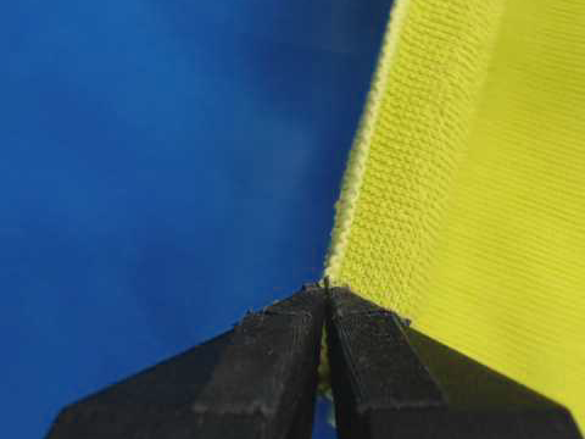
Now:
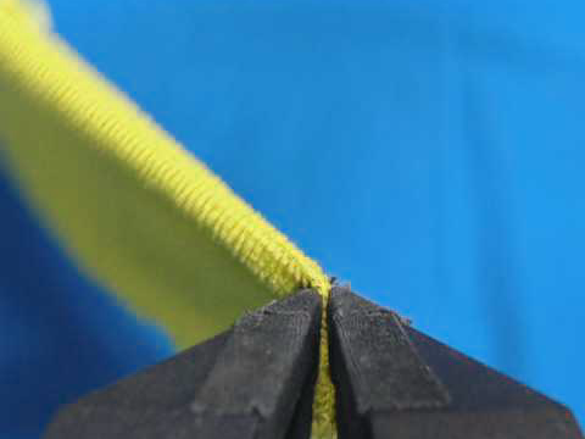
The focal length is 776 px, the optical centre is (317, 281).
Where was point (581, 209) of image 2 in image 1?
out of view
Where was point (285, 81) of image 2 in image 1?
out of view
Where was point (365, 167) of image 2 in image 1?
out of view
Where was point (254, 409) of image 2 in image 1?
on the gripper
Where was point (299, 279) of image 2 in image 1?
moved
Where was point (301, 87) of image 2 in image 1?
out of view
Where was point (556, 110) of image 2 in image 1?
out of view
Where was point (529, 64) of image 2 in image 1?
out of view
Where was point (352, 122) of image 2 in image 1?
out of view
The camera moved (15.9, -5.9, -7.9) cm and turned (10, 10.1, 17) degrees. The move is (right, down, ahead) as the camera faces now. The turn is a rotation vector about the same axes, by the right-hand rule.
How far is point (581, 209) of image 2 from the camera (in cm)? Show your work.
Match in image 1: out of view, so can't triangulate
Depth by eye ≈ 35.4 cm
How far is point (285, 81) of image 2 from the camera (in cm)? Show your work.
Match in image 1: out of view, so can't triangulate
Depth by eye ≈ 37.6 cm
